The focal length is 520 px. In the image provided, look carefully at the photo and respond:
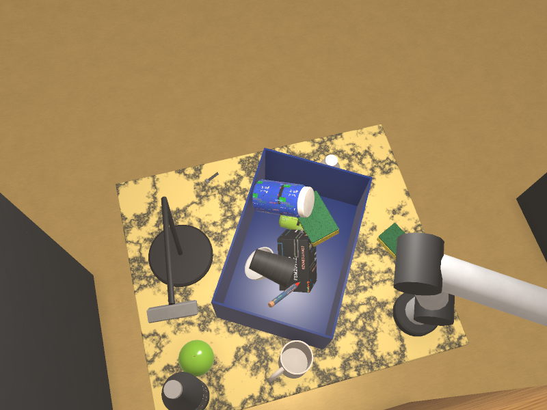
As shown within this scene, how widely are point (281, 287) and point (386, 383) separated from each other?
2.946 ft

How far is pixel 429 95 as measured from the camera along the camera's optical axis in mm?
2350

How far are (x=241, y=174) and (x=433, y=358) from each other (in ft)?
3.503

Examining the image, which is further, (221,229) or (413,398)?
(413,398)

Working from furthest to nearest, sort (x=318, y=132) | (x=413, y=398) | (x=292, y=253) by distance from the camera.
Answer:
(x=318, y=132)
(x=413, y=398)
(x=292, y=253)

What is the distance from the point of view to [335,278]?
128.0 centimetres

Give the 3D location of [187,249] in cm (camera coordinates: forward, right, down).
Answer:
(128.2, -21.2, 10.8)

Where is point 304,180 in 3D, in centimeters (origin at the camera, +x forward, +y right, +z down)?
(130.6, 7.8, -6.2)

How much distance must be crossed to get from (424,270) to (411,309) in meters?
0.338

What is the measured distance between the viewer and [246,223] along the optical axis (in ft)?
4.120

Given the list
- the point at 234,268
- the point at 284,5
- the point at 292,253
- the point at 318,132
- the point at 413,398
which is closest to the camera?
the point at 292,253

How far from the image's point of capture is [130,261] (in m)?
1.285

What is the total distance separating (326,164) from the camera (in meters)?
1.258

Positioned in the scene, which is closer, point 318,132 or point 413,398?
point 413,398

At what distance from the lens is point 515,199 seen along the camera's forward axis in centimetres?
216.4

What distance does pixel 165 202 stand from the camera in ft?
3.597

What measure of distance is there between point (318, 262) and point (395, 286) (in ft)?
1.312

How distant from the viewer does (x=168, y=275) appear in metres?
0.996

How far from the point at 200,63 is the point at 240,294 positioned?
143.5cm

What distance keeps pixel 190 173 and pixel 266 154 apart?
0.810 ft

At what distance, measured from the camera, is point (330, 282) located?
1.276 metres

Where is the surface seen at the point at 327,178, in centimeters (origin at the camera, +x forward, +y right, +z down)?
(126.3, 13.1, -6.4)
